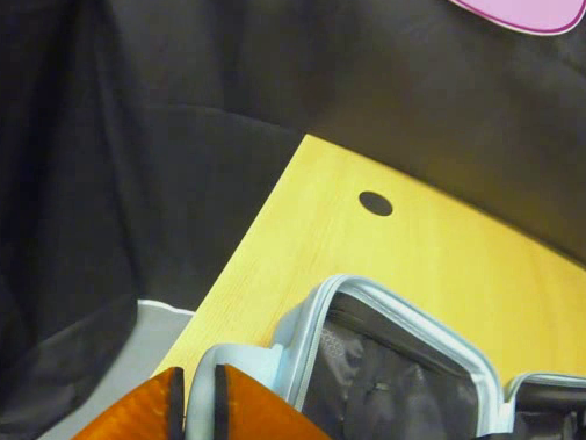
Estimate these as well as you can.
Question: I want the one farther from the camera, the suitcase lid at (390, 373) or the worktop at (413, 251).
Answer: worktop

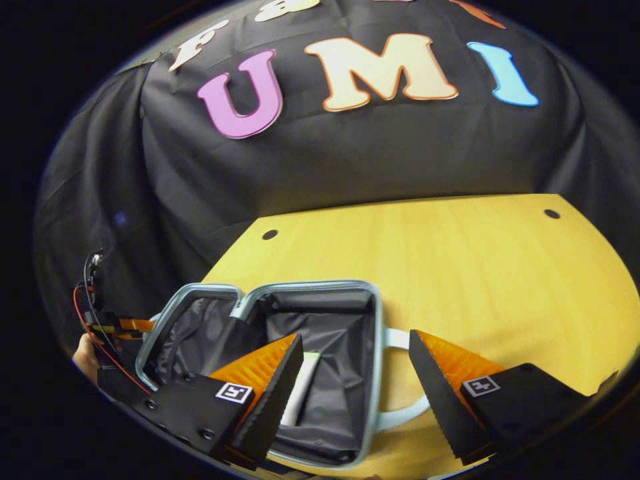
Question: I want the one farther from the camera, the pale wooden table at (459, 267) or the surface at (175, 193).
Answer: surface at (175, 193)

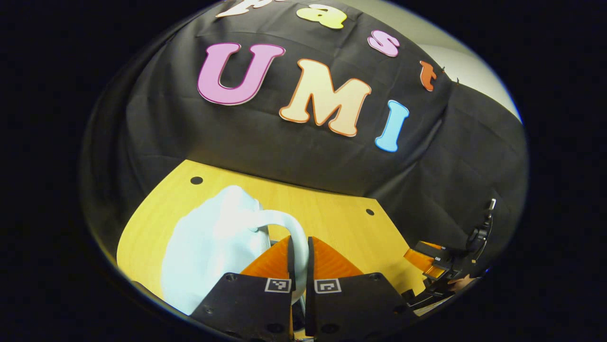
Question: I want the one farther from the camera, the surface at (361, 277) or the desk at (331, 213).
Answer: desk at (331, 213)

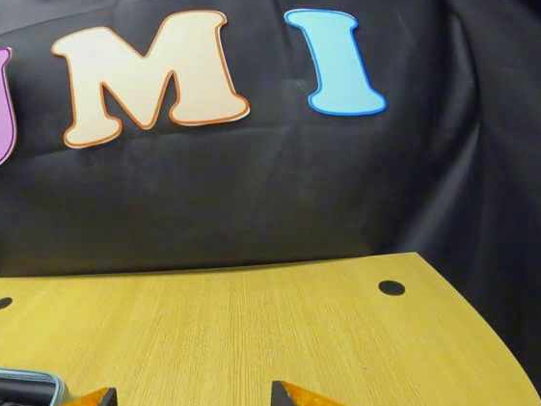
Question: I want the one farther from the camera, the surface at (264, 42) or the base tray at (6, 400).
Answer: surface at (264, 42)

